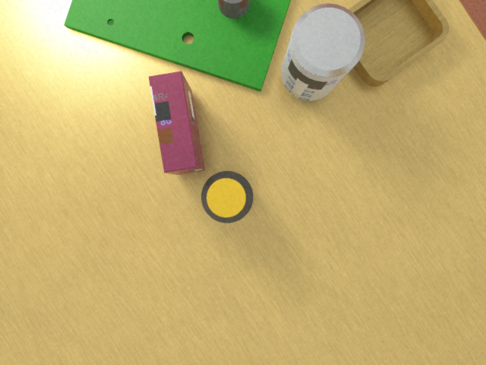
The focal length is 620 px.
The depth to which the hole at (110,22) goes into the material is 4 mm.
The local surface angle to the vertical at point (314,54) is 90°.
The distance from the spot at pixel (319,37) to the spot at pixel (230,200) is 137 mm.
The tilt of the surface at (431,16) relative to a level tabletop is 89°.
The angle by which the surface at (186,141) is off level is 0°.
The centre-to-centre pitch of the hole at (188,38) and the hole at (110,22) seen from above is 72 mm.
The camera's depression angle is 90°.
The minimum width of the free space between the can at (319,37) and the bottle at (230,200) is 88 mm.
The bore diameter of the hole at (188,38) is 11 mm.
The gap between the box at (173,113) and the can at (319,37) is 83 mm.
